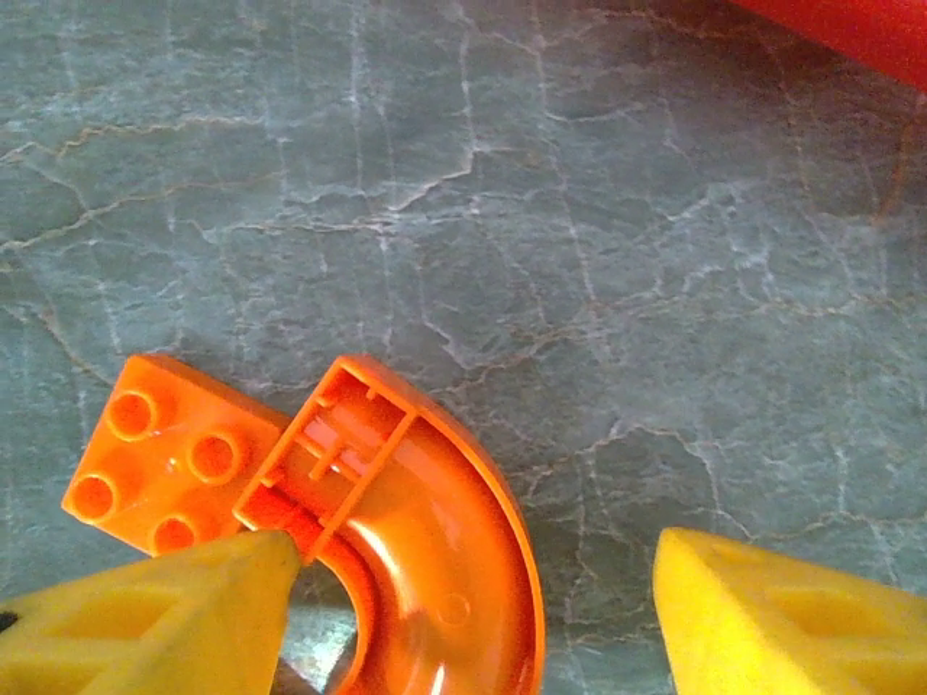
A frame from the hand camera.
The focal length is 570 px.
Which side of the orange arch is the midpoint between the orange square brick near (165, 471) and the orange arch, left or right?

left

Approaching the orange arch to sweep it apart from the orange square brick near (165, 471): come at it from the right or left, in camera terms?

left

